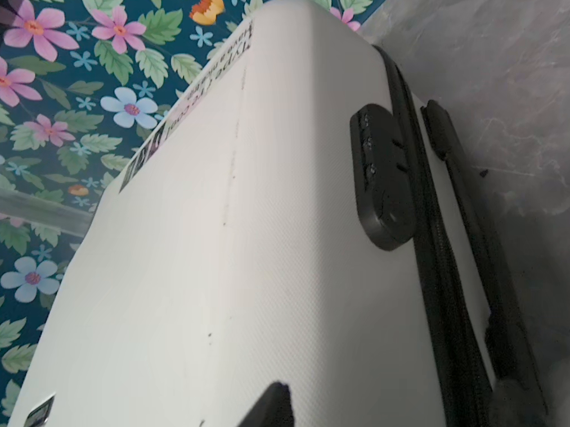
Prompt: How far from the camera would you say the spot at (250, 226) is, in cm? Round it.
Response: 18

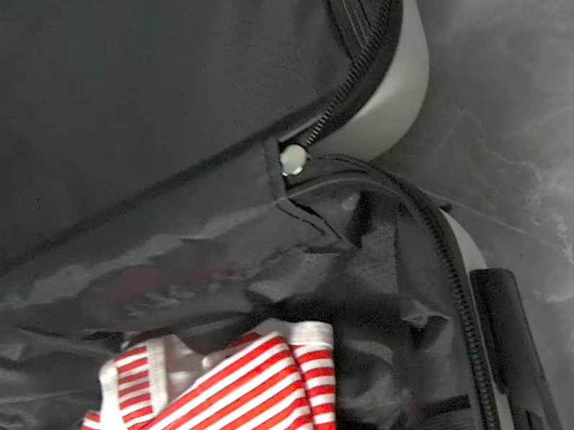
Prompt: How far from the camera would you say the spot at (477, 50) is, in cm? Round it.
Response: 27

